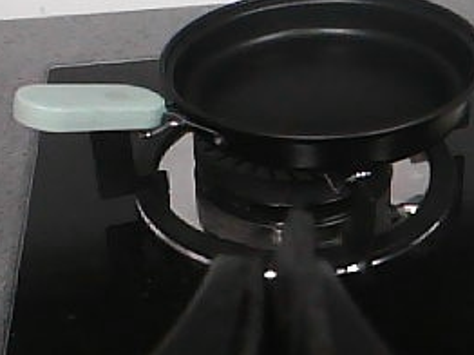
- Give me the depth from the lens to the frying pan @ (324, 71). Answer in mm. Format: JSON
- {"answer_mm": 501}
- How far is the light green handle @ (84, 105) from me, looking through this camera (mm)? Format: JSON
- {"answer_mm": 364}
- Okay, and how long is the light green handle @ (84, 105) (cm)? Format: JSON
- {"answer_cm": 6.4}
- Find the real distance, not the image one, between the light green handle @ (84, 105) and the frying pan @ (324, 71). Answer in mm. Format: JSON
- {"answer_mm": 174}
